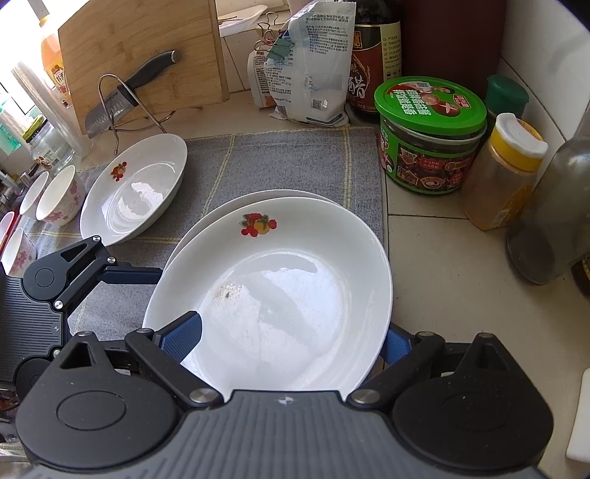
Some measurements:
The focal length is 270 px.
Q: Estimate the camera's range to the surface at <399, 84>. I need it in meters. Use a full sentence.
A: Measured from the camera, the surface at <399, 84> is 0.208 meters away.
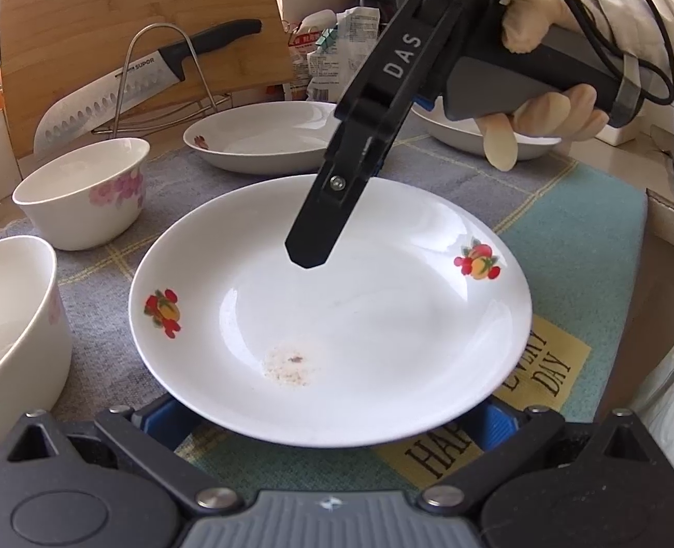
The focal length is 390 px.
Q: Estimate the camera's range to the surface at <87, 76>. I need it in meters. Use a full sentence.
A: Measured from the camera, the surface at <87, 76> is 0.313 meters away.
